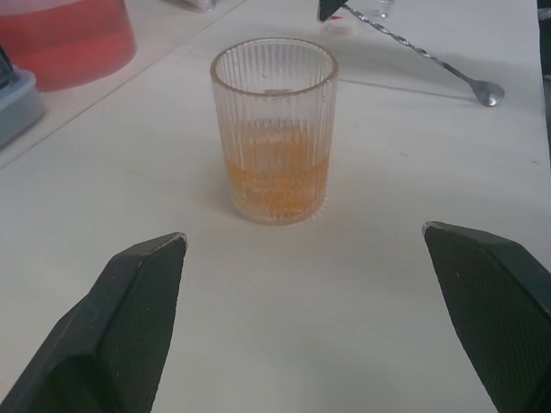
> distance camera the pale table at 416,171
25.1 centimeters
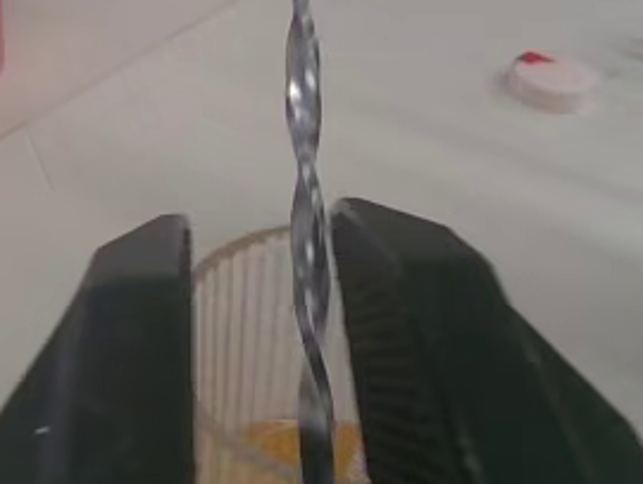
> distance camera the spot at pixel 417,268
7.9 centimeters
